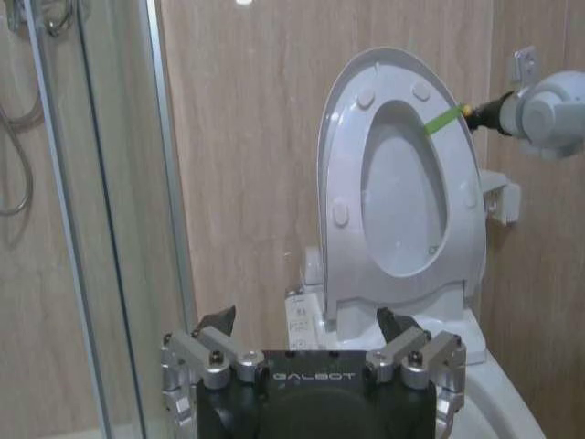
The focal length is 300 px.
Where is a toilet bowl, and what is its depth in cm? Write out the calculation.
Pixel: (400, 249)
Opposite edges: (302, 280), (485, 236)
Size in the image = sqrt((485 - 302)^2 + (280 - 236)^2) = 188 px
Real size: about 47.1 cm
Depth = focal length * real size / size in the image = 300 * 47.1 / 188 = 75.2 cm
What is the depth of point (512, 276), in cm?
100.6
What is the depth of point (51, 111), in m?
0.61
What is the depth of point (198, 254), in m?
1.02
